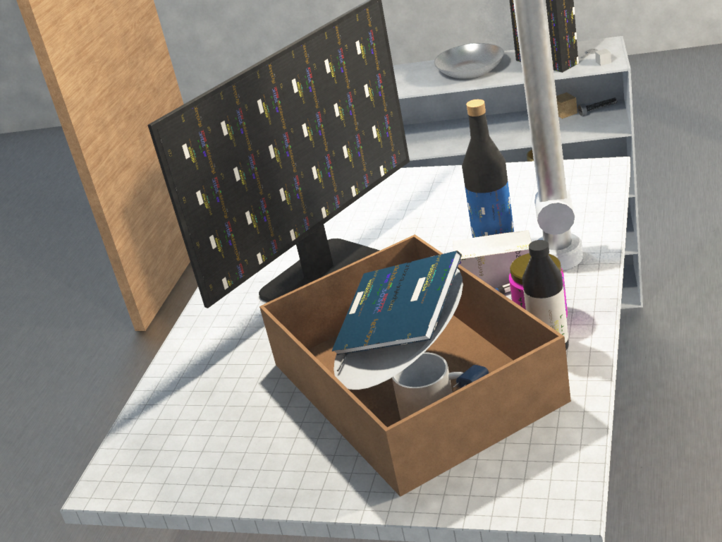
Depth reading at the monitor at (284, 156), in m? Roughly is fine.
About 1.9m.
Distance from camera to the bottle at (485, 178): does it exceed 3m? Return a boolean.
False
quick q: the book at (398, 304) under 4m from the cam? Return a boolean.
True
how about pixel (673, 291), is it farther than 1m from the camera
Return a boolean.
True
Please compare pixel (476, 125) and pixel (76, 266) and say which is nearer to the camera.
Pixel (476, 125).
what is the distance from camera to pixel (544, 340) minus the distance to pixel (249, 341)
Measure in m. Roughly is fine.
Depth difference is -0.3m.
